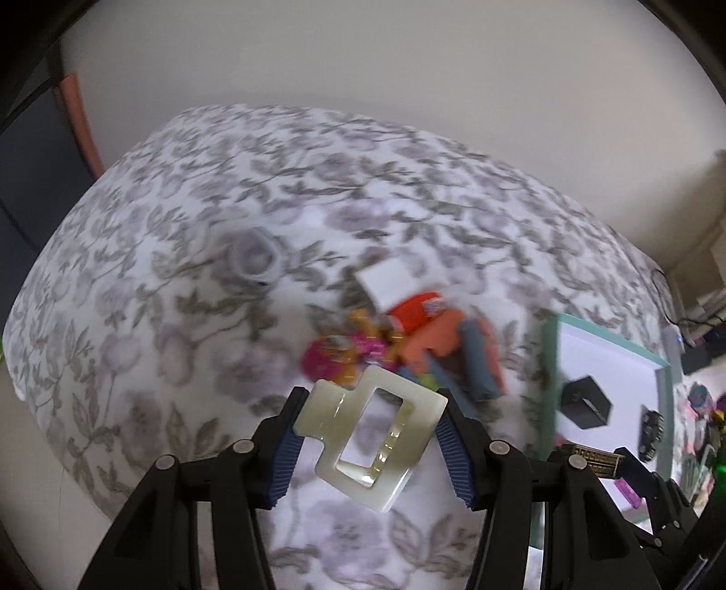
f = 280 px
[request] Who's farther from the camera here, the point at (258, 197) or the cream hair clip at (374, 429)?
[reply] the point at (258, 197)
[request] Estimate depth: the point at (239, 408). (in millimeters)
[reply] 193 mm
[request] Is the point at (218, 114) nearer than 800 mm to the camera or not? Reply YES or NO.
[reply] YES
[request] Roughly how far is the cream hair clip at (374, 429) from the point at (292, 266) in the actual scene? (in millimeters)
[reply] 162 mm
